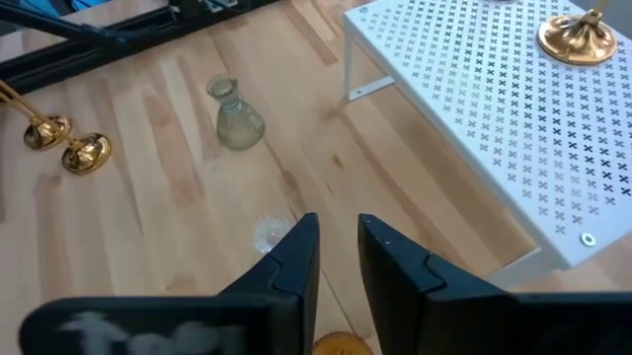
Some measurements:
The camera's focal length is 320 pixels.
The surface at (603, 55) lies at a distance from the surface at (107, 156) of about 59.2 centimetres.
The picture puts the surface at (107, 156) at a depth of 45.3 centimetres.
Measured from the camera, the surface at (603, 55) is 29.3 centimetres away.
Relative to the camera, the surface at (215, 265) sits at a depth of 36.9 centimetres.
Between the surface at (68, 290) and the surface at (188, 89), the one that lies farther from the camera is the surface at (188, 89).
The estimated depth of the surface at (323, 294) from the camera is 34.6 centimetres.
